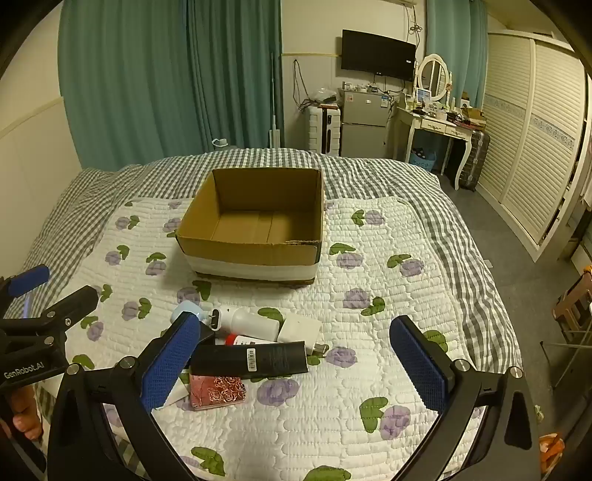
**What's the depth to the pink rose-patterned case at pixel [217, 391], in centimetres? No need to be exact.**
22 centimetres from the camera.

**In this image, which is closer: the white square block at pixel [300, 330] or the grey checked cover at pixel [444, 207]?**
Closer: the white square block

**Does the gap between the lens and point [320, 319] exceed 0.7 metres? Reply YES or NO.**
NO

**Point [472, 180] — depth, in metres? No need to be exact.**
Approximately 1.83 metres.

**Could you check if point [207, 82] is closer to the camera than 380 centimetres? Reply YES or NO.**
YES

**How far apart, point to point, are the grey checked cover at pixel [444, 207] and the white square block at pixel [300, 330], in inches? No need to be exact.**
About 17 inches, straight-line.

